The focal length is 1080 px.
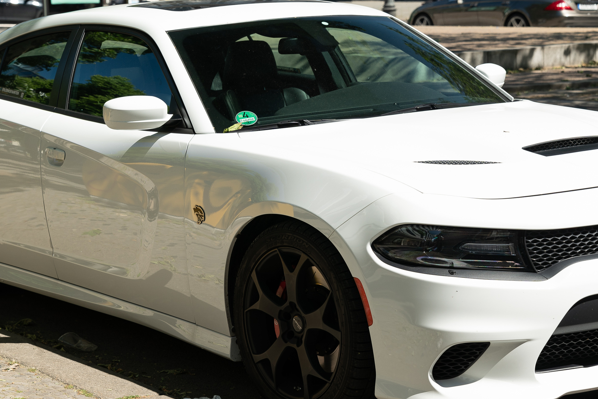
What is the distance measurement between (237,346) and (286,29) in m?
1.46

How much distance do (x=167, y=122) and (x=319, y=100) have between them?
2.05 feet

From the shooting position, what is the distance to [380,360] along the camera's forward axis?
3.48 m

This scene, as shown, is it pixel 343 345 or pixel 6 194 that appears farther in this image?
pixel 6 194

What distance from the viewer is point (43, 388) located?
158 inches

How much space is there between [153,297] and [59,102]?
3.67ft

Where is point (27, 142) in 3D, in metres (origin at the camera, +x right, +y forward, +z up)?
(-1.23, 4.93, 0.26)

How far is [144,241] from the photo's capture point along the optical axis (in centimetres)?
432

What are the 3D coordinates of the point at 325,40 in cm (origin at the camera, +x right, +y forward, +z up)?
(12, 478, 71)

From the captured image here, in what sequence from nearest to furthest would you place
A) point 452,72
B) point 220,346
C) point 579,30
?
point 220,346 < point 452,72 < point 579,30

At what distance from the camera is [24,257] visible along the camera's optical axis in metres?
5.10

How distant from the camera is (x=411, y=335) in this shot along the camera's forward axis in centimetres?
338

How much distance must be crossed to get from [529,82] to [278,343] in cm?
1240

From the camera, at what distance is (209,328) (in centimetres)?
416

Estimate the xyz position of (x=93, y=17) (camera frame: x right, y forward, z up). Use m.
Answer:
(-0.94, 4.96, 0.83)

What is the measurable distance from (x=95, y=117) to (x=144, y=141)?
461 millimetres

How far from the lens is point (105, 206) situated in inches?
177

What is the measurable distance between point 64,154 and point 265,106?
97 centimetres

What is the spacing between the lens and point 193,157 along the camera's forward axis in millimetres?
4106

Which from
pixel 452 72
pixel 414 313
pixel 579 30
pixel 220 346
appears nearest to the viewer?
pixel 414 313

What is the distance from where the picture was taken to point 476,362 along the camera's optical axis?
3.41 metres

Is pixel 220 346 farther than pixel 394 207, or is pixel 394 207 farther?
pixel 220 346
